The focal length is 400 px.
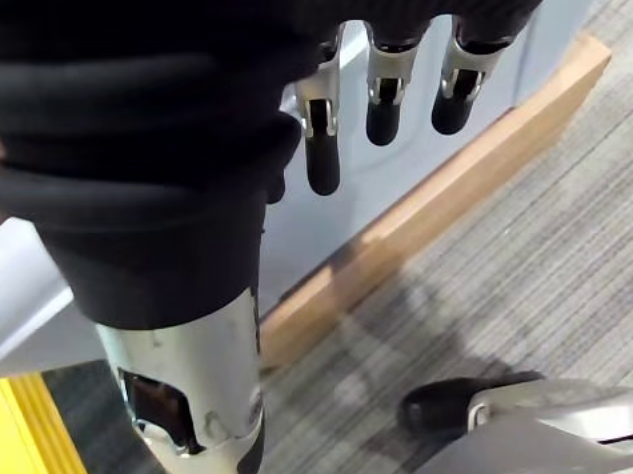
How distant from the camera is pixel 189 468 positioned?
9.1 cm

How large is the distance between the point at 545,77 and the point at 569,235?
0.24 meters

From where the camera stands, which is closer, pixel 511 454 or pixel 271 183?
pixel 271 183

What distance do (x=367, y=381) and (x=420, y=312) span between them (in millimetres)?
120

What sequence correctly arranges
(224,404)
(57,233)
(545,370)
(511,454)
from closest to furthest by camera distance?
(57,233) < (224,404) < (511,454) < (545,370)

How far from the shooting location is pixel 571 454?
0.657 ft

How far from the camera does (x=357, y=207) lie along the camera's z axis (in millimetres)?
342

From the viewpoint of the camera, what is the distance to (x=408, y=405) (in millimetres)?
533

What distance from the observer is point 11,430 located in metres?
0.46

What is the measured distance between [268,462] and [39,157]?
623 mm

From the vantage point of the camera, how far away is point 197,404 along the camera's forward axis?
0.07 m

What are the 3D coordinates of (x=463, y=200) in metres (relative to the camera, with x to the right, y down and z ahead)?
(0.182, -0.046, 0.498)

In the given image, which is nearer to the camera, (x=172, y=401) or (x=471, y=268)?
(x=172, y=401)

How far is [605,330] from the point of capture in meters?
0.50

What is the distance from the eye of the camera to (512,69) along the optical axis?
11.94 inches

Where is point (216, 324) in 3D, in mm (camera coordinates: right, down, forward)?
(-17, 15, 69)

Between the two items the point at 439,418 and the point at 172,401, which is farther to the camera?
the point at 439,418

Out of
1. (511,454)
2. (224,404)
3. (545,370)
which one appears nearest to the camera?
(224,404)

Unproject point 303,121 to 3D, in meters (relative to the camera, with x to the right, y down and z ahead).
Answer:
(-0.004, -0.036, 0.126)

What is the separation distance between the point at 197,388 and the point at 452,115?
4.67 inches

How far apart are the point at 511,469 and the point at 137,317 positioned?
217mm

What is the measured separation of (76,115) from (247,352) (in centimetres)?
5.1

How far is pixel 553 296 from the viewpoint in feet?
1.71
